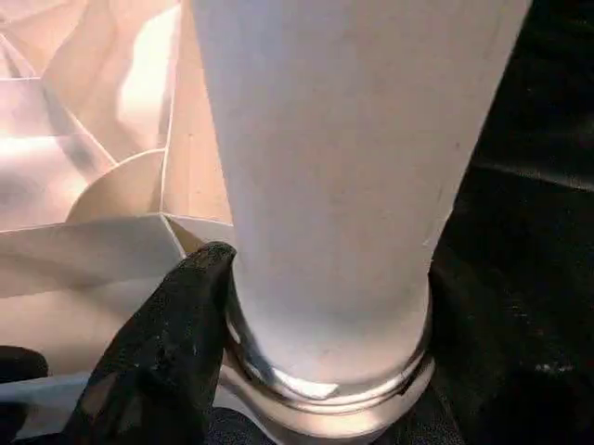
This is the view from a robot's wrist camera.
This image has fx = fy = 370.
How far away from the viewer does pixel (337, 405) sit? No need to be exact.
Pixel (337, 405) sits about 8cm away.
